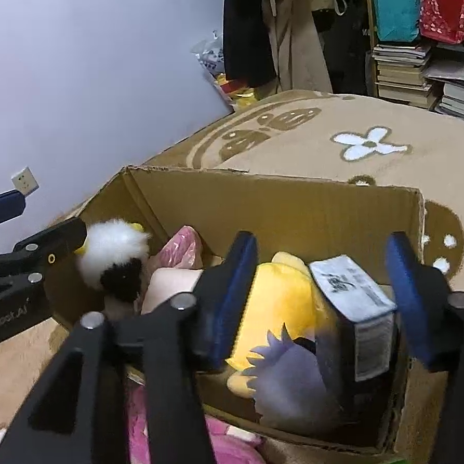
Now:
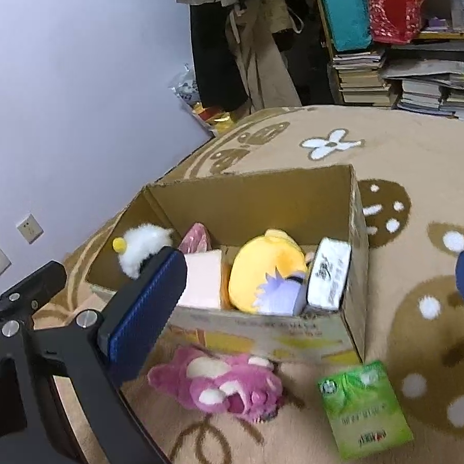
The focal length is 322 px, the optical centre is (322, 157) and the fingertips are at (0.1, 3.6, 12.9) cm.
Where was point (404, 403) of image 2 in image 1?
out of view
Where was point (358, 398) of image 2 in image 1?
out of view
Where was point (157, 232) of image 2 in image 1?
[128, 234]
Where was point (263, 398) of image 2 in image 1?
out of view
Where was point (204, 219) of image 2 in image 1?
[197, 222]
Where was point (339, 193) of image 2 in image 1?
[388, 221]
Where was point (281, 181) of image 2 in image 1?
[306, 192]
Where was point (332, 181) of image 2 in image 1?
[382, 205]
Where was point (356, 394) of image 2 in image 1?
out of view
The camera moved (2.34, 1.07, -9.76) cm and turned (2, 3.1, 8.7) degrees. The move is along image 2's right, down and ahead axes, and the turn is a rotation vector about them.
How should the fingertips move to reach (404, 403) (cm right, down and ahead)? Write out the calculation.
Match in image 1: out of view, so can't triangulate
Depth ~ 19.3 cm
Right of the camera ~ 6.5 cm
Down from the camera ~ 19.6 cm
Offset = (right, down, depth) - fingertips = (6.5, 19.6, 19.3) - (0.1, 3.6, 12.9) = (6.4, 16.0, 6.4) cm
Between the fingers? no
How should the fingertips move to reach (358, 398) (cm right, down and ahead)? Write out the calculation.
Match in image 1: out of view, so can't triangulate
Depth ~ 18.6 cm
Right of the camera ~ 2.7 cm
Down from the camera ~ 17.7 cm
Offset = (right, down, depth) - fingertips = (2.7, 17.7, 18.6) - (0.1, 3.6, 12.9) = (2.6, 14.1, 5.7) cm
Between the fingers? no
